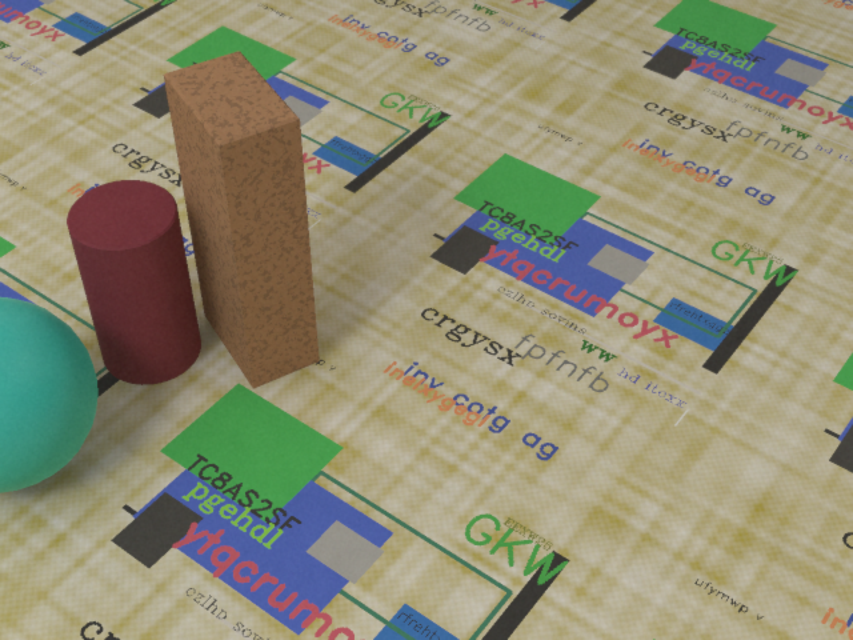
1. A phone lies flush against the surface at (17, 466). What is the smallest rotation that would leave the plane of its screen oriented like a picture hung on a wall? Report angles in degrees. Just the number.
1
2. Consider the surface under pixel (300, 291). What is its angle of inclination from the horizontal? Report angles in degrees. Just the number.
90
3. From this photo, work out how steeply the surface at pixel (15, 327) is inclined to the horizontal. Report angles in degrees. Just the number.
23
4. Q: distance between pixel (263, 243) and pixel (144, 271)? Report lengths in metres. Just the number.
0.037
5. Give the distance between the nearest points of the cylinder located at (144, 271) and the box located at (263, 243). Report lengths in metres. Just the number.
0.005
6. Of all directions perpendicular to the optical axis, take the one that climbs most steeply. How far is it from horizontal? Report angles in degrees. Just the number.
45
